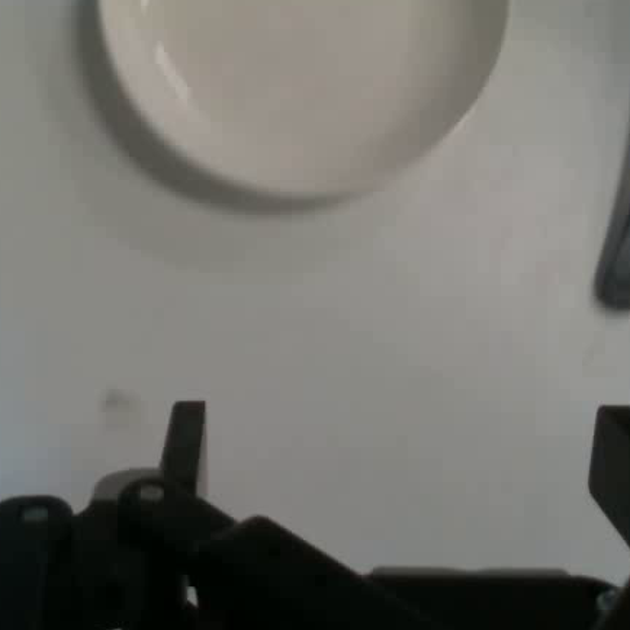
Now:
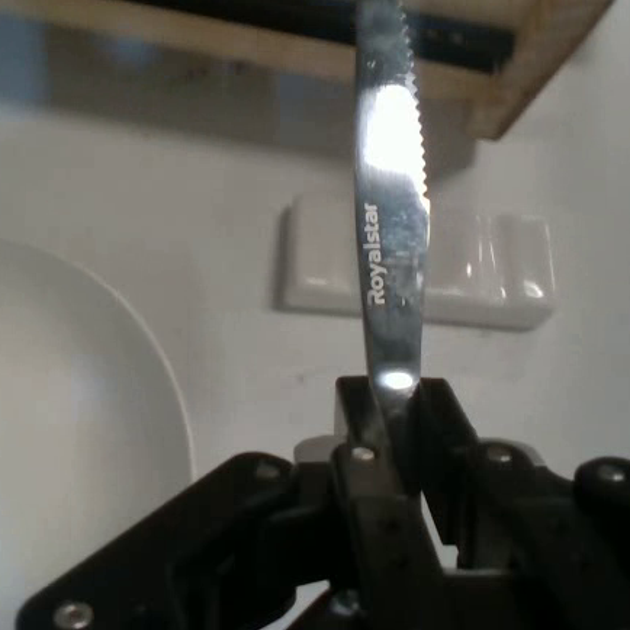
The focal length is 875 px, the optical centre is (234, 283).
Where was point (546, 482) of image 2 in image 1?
on the gripper
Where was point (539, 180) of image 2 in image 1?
out of view
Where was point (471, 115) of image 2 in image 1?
out of view
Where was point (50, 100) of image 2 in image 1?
out of view
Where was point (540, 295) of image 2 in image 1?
out of view
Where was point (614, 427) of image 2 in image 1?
out of view
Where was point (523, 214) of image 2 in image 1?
out of view
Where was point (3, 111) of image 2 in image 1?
out of view
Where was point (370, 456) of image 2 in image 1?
on the gripper
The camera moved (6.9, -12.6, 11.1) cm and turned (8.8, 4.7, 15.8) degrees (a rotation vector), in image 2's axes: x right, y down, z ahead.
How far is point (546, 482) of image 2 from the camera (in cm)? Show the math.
Same point in image 1: it moves with the camera, so can't triangulate
Estimated depth ≈ 13.0 cm
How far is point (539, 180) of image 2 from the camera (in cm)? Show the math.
Same point in image 1: out of view, so can't triangulate
Estimated depth ≈ 37.2 cm
